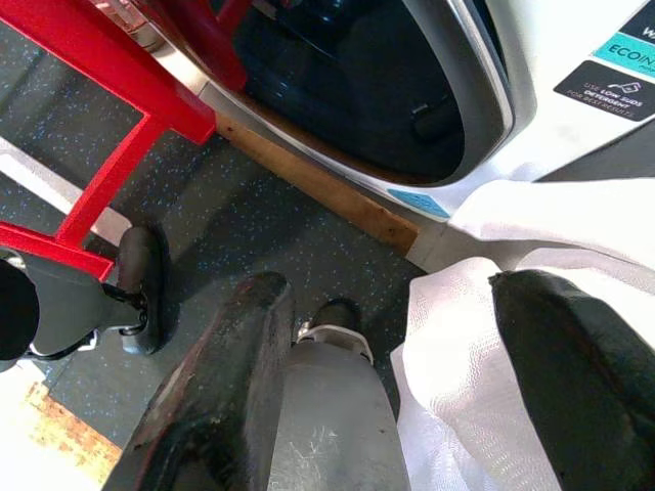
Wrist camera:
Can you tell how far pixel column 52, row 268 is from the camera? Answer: About 14 in from the camera.
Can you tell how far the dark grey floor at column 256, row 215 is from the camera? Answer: About 25 in from the camera.
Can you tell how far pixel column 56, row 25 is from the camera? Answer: About 14 in from the camera.
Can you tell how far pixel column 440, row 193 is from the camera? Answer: About 19 in from the camera.
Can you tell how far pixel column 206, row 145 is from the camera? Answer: About 25 in from the camera.
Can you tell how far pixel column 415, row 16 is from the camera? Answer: About 7 in from the camera.
